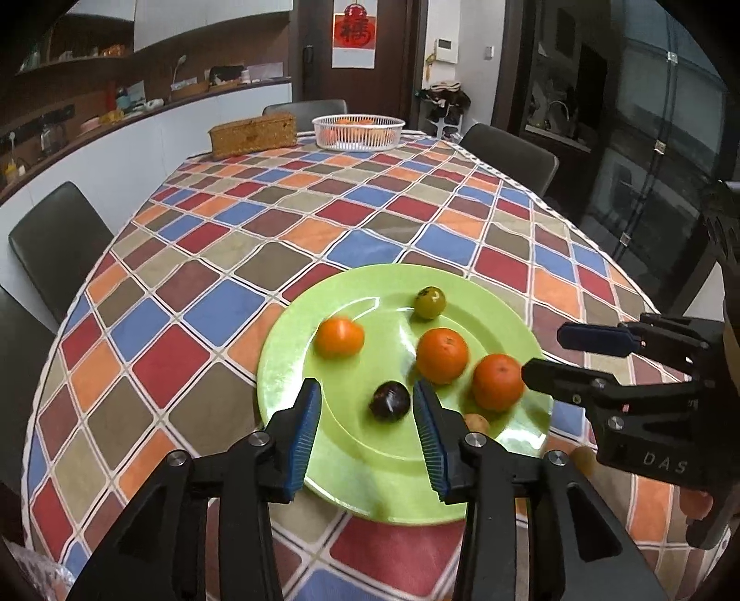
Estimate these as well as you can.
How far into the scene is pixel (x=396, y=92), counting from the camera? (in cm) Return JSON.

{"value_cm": 178.4}

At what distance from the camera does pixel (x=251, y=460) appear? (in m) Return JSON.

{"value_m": 0.068}

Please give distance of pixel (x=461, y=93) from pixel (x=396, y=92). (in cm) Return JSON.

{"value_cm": 55.3}

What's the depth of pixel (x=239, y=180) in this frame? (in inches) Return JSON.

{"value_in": 19.9}

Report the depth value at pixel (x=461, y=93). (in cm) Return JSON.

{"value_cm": 152.9}

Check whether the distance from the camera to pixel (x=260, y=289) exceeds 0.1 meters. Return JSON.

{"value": true}

